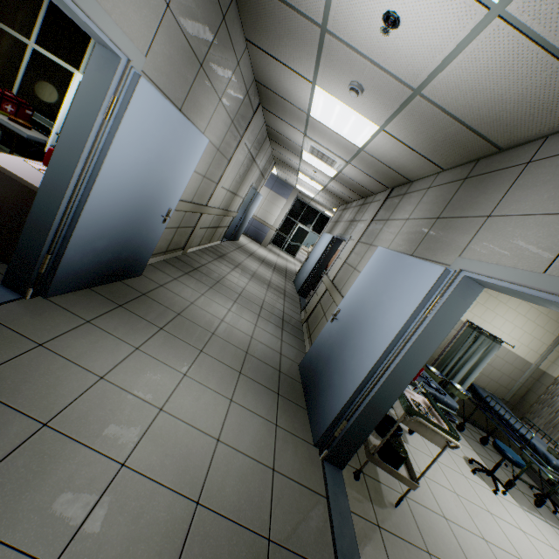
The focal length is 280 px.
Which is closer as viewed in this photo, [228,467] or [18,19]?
[228,467]

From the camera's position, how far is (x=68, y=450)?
1.56 metres

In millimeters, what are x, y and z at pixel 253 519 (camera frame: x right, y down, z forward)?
(-164, 1529, 1782)

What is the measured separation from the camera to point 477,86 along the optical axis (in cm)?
211

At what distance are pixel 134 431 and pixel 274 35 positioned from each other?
153 inches

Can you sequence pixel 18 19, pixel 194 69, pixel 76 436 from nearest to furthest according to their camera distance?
pixel 76 436 → pixel 194 69 → pixel 18 19

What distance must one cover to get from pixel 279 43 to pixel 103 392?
3.77 m

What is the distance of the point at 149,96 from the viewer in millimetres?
2266

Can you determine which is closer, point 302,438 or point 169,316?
point 302,438

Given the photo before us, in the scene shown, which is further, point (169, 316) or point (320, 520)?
point (169, 316)

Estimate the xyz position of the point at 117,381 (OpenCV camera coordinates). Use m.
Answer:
(-1.25, 0.78, 2.15)

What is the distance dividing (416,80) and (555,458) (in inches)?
214

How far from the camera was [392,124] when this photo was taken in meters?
3.28

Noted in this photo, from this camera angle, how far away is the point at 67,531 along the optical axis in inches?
50.2

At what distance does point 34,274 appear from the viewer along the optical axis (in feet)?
7.66

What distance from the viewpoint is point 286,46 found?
3049 millimetres

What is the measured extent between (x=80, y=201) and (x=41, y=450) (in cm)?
178

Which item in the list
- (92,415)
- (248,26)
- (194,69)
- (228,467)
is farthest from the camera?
(248,26)

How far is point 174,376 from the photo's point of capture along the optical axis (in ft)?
8.29

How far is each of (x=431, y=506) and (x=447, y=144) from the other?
3821mm

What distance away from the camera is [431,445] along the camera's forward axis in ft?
13.8

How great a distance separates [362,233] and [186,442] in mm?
4767

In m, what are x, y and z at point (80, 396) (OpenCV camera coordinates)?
(-1.34, 0.79, 1.88)
